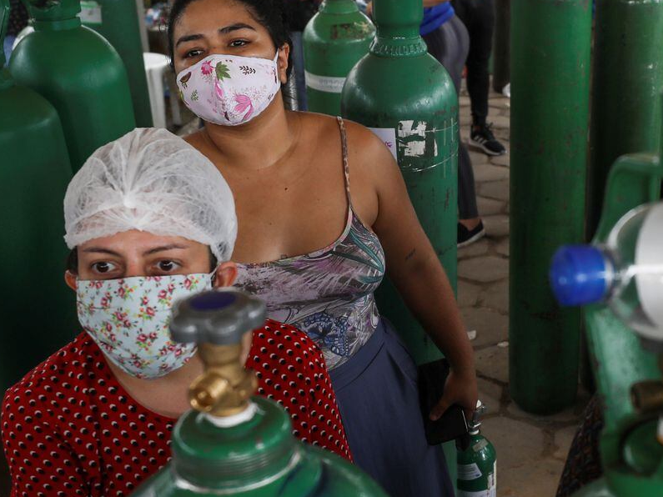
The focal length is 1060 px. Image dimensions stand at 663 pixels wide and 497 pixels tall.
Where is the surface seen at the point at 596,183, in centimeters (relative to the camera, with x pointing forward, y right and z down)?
(387, 98, -25)

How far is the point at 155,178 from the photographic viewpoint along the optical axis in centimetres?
155

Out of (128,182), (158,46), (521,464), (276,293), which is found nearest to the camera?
(128,182)

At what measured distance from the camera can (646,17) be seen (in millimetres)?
3458

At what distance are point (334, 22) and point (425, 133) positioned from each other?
32.6 inches

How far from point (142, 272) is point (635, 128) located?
2.55m

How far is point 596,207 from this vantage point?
398 cm

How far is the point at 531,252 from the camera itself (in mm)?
3724

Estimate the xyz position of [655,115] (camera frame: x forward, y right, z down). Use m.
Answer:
(3.61, 1.13, -0.47)

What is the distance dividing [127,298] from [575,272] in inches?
34.2

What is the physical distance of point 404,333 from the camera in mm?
2869

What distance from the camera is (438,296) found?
2.35 metres

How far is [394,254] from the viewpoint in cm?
235

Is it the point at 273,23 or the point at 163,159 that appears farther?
the point at 273,23

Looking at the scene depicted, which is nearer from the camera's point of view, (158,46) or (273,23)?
(273,23)

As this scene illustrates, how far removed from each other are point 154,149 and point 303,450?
30.1 inches

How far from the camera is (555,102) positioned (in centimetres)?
350

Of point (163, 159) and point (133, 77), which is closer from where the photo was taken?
point (163, 159)

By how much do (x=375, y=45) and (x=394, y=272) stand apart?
0.84m

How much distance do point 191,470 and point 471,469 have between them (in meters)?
1.84

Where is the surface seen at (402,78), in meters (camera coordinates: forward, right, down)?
(2.88, 0.19, -0.45)

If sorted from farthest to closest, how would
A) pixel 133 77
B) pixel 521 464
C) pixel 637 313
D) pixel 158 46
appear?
pixel 158 46 → pixel 133 77 → pixel 521 464 → pixel 637 313

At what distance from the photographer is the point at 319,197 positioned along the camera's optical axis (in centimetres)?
223
